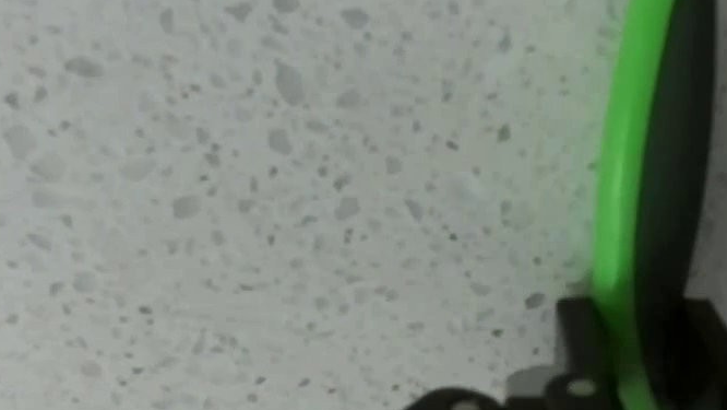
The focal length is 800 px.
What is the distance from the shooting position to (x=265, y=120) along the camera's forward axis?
0.15 meters

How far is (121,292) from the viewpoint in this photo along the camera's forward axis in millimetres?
155

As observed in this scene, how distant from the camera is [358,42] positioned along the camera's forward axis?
151mm

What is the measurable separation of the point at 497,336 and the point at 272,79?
67mm

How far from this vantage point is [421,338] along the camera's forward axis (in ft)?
0.53

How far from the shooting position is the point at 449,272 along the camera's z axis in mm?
160

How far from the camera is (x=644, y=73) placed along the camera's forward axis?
0.474ft

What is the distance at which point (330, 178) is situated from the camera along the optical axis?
0.15 m

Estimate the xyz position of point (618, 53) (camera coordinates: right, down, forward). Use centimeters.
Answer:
(4.8, -2.9, 15.0)

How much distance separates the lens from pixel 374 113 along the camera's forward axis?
6.05 inches

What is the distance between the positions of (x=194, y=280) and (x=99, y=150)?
1.11 inches

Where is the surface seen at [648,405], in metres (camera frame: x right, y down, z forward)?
(0.057, 0.040, 0.153)

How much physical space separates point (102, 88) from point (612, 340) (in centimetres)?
10.4

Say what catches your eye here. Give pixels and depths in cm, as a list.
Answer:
- counter [217,203]: 15.4 cm
- green knife [658,126]: 14.6 cm

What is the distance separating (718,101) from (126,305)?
12.4 centimetres
